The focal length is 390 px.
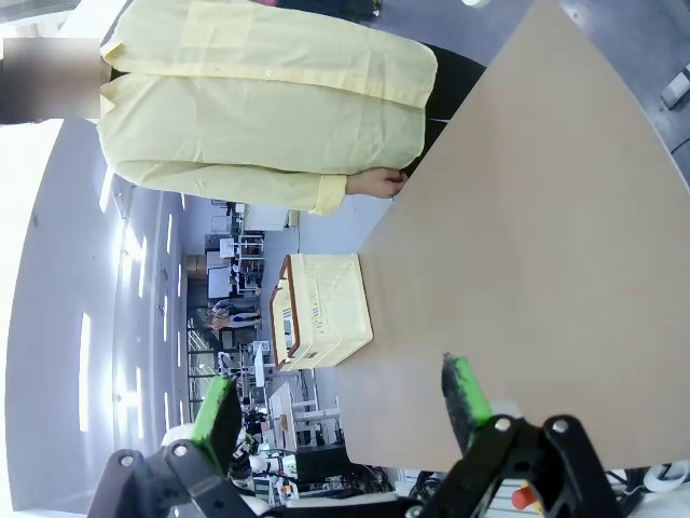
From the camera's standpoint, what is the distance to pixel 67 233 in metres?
2.977

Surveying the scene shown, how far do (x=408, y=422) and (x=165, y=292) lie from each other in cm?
482.8

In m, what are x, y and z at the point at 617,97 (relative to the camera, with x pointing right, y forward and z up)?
(0.305, 0.332, 0.188)

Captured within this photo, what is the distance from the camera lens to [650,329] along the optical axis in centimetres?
31.3

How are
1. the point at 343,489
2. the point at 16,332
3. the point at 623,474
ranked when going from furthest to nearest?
the point at 343,489 > the point at 16,332 > the point at 623,474

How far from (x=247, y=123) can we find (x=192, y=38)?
0.631 feet

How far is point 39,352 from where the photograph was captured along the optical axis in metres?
2.371

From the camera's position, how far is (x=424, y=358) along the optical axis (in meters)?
0.759

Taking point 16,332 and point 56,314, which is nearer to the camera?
point 16,332

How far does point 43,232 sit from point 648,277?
367.9cm

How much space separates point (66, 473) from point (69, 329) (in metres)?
1.305

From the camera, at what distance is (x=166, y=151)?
2.095ft

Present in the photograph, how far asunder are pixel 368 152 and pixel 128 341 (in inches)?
171.12

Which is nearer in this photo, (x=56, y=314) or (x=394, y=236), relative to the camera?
(x=394, y=236)

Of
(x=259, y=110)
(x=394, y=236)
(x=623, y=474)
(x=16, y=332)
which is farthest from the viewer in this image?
(x=16, y=332)

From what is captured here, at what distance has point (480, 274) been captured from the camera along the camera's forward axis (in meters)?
0.594

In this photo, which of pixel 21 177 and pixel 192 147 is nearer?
pixel 192 147

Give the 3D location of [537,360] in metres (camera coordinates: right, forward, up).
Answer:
(0.259, 0.472, -0.130)

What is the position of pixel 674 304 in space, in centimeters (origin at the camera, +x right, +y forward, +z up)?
(32.7, 28.6, -4.0)

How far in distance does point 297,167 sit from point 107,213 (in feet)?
13.245

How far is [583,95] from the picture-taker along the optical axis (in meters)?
0.378

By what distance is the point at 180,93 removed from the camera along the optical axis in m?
0.595

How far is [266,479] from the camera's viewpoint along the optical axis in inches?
126.67
